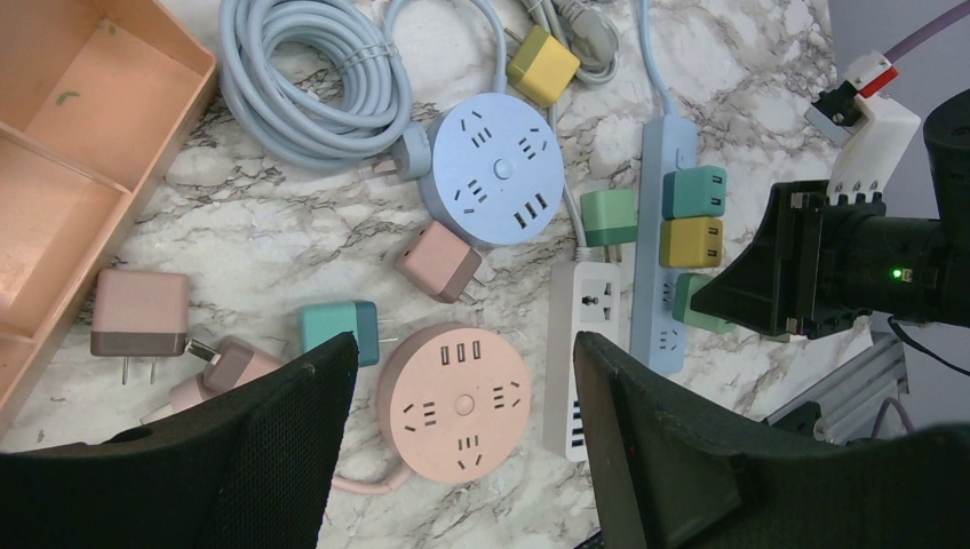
To bring the pink round socket located at [452, 400] over to the blue round socket located at [492, 170], does the robot need to move it down or up in the image? up
Fingers open to 8.1 centimeters. Is the pink round socket located at [452, 400] too wide for them? Answer yes or no. yes
